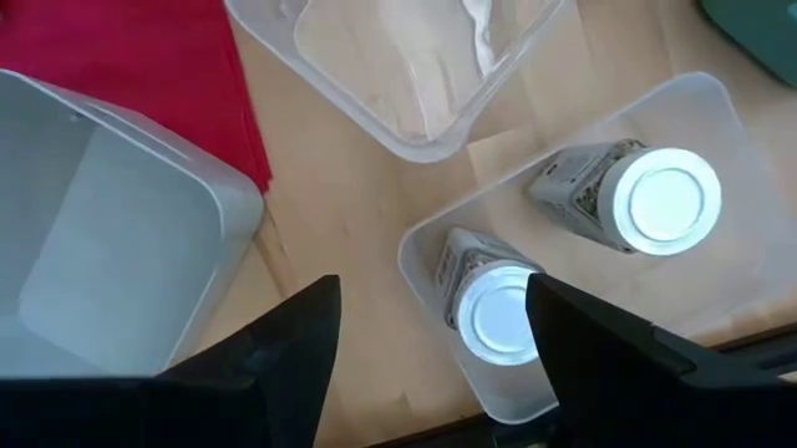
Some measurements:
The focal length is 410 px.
- Under 8 cm from my fingertips to the white cap near (660, 197)?
- nope
- Under 7 cm from my fingertips to the white-capped jar near (629, 193)?
- nope
